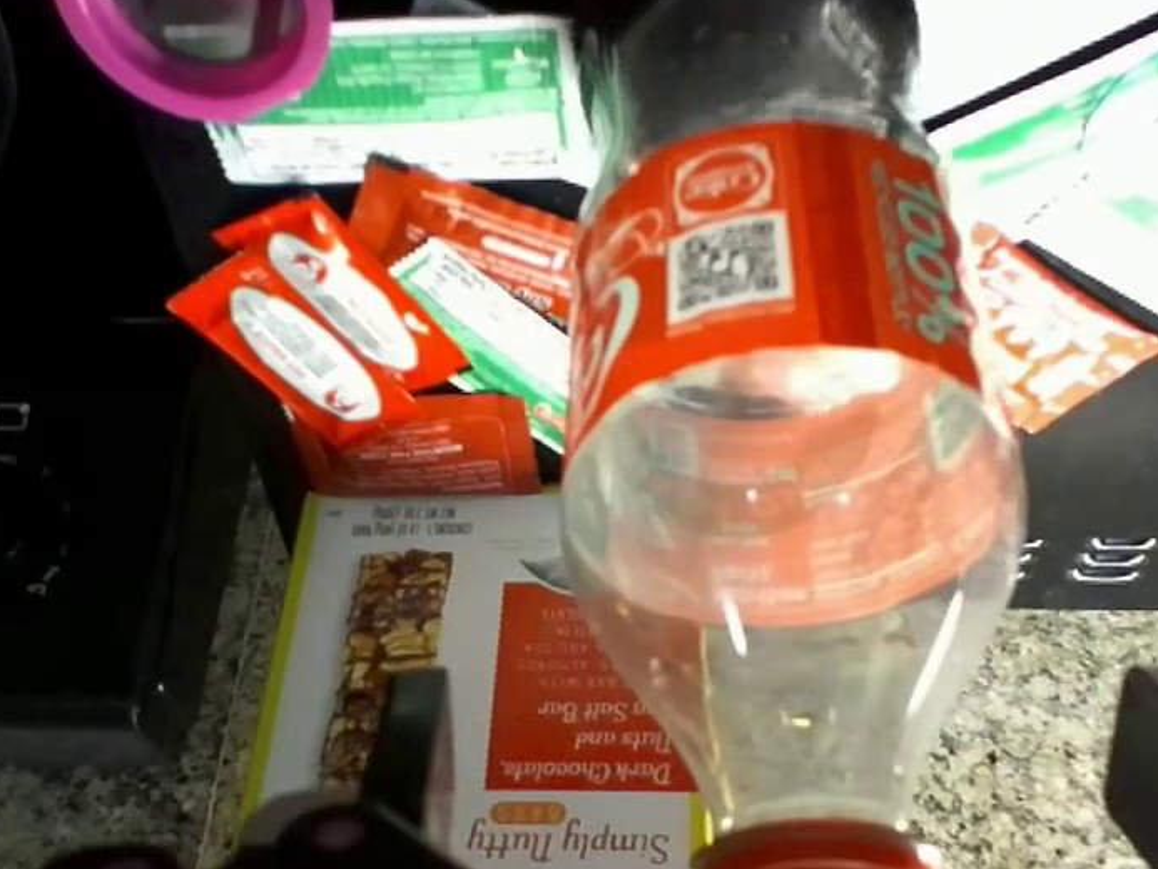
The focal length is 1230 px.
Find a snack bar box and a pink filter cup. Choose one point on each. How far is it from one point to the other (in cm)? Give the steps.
Snack bar box: pixel (428, 585), depth ≈ 39.7 cm
Pink filter cup: pixel (213, 54), depth ≈ 25.7 cm
Gap in the image plane ≈ 11.5 cm
Depth gap = 39.7 - 25.7 = 14.0 cm
Total distance = √(gap in the image plane² + depth gap²) = √(11.5² + 14.0²) = 18.1 cm
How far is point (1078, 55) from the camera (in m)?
0.280
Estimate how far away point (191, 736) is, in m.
0.541
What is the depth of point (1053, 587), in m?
0.458
